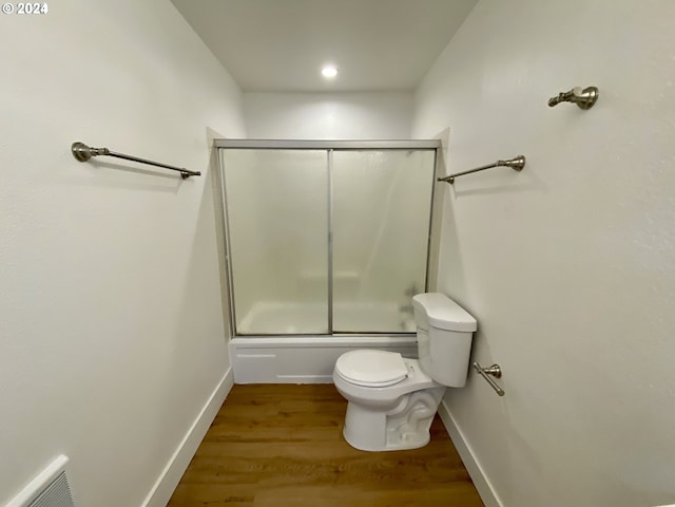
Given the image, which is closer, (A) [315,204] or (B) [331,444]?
(B) [331,444]

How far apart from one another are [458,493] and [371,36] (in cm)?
246

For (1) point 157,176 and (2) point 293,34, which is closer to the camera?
(1) point 157,176

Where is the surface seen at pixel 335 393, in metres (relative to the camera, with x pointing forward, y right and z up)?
(1.90, -0.01, -1.01)

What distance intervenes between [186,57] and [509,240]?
1.81 metres

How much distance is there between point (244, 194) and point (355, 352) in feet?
4.37

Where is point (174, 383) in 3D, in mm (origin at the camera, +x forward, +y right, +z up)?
(1284, -795, -636)

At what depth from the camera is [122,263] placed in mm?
964

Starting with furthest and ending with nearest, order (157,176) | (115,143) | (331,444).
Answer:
(331,444) > (157,176) > (115,143)

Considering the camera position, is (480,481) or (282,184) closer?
(480,481)

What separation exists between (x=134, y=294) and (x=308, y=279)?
3.88 ft

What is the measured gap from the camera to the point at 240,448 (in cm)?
147

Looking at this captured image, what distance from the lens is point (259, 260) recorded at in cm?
203

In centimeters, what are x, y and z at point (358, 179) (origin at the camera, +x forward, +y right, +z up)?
(191, 15, 54)

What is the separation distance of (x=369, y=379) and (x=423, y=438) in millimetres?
537

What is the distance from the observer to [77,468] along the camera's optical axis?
2.63 ft

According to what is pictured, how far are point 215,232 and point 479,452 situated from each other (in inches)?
75.7

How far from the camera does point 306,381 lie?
200cm

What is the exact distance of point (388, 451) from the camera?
4.82ft

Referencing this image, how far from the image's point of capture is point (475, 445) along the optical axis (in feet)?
4.30

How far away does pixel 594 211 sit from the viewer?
27.1 inches

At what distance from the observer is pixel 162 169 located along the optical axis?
47.3 inches

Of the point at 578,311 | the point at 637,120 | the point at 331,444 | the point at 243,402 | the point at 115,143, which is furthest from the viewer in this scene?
the point at 243,402
